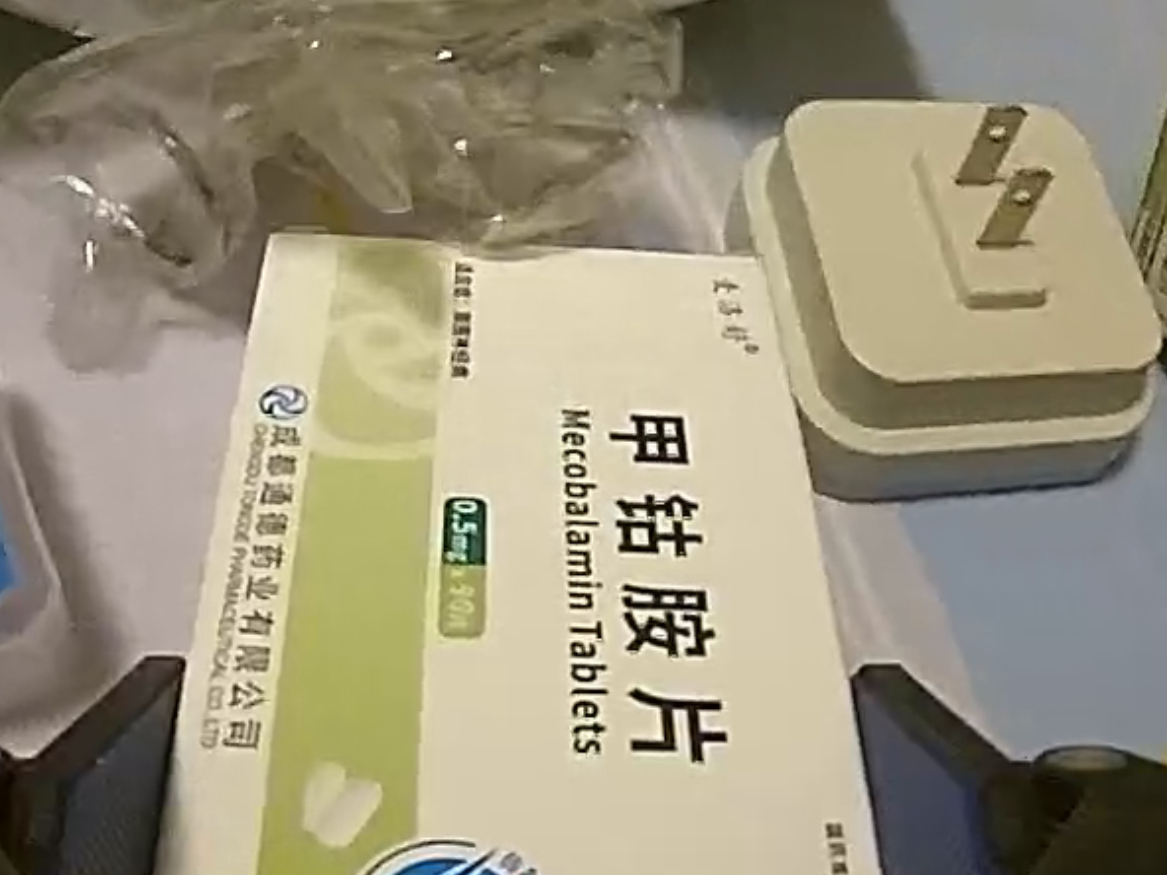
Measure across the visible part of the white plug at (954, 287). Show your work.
True span ~ 6.6 cm
Endpoints: (904, 100), (1009, 486)
Apparent span = sqrt((1009 - 904)**2 + (486 - 100)**2) = 400 px
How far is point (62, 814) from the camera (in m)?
0.108
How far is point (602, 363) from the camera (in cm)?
17.2
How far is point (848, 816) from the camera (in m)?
0.134
